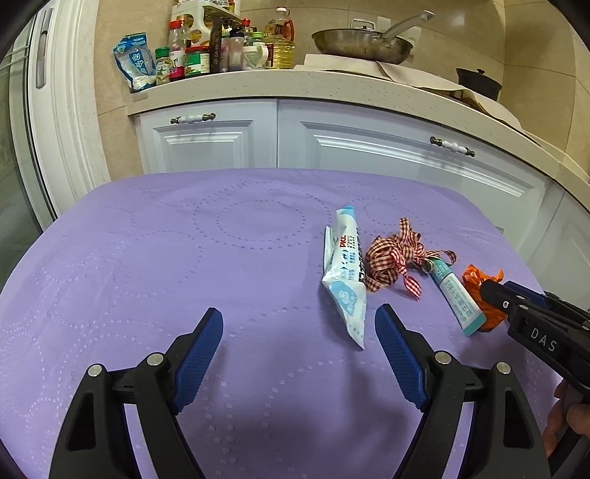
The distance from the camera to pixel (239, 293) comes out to eighteen centimetres.
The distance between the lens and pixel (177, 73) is forty-four centimetres.
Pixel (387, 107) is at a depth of thirty-nine centimetres.
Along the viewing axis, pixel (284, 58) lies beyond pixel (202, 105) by sixteen centimetres.
